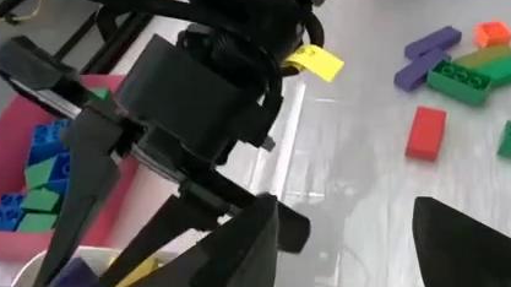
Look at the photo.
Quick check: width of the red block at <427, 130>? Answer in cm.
3.1 cm

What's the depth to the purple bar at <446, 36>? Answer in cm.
50.0 cm

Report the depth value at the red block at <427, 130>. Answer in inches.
15.7 in

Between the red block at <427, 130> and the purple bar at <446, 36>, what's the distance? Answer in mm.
170 mm

